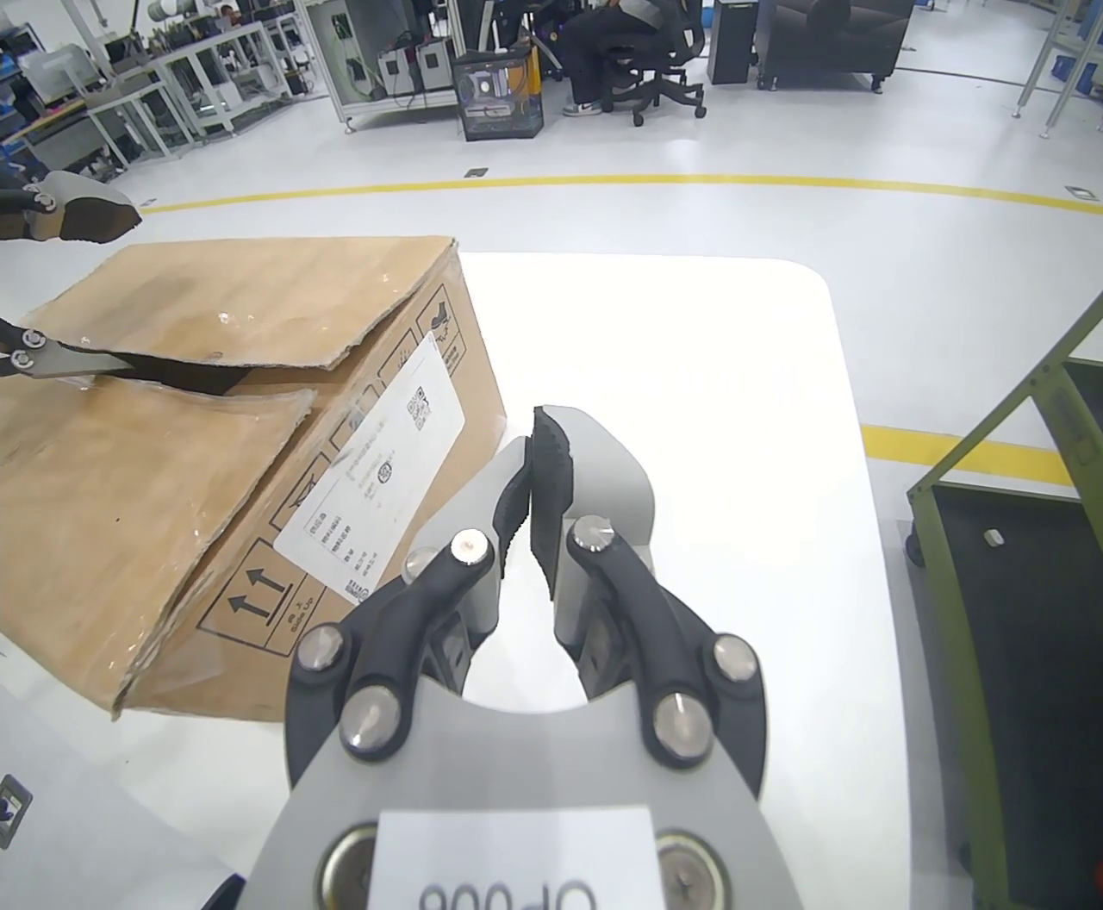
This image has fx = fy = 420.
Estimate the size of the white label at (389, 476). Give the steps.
Physical size ≈ 12.5 cm
Endpoints: (314, 577), (454, 389)
Size in pixels = √((454 - 314)² + (577 - 389)²) = 234 px
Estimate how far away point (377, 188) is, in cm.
228.5
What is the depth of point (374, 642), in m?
0.067
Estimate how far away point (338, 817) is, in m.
0.048
